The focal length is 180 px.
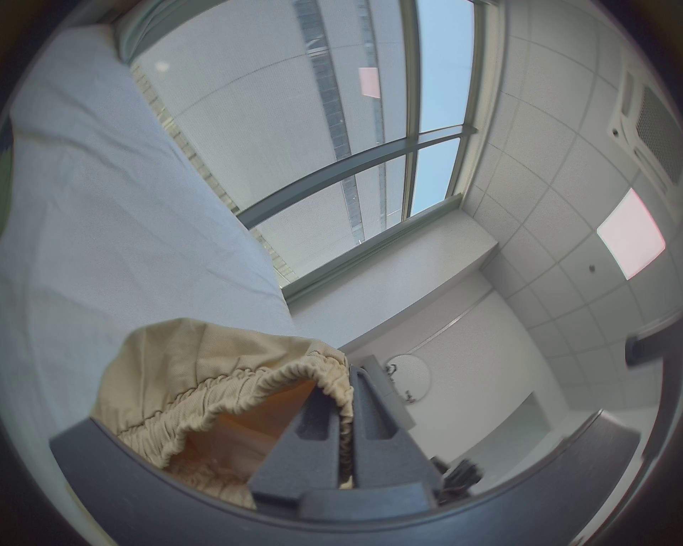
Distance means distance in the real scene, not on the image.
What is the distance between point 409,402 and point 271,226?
2618mm

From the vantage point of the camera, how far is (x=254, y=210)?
1.289 meters

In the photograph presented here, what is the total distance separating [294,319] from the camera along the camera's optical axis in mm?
1995

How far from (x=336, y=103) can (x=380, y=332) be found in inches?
89.58

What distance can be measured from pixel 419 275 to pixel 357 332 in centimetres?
95.1

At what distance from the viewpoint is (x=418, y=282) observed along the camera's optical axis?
2.003m

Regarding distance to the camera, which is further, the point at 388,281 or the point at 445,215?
the point at 445,215

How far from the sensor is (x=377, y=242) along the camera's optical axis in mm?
2060

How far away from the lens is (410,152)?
4.644 ft

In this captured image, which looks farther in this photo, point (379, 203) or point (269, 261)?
point (379, 203)

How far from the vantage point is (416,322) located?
246.8cm

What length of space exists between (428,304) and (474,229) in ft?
4.047

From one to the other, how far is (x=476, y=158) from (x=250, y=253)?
8.417ft

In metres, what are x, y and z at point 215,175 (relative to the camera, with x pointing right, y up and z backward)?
(-0.833, 0.644, -0.981)

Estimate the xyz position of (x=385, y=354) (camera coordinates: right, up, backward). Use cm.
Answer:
(58.9, -110.5, -234.7)

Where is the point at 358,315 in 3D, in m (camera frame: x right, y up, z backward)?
(0.175, -0.451, -1.943)

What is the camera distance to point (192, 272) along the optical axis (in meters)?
0.481

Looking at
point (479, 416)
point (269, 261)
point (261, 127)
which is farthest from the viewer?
point (479, 416)

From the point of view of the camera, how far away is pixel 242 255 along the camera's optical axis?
96.0cm

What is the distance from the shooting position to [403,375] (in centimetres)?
219.8

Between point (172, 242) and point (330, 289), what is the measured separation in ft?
5.664

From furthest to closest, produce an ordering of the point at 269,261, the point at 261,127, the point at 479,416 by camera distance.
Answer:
the point at 479,416, the point at 269,261, the point at 261,127

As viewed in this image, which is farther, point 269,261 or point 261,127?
point 269,261
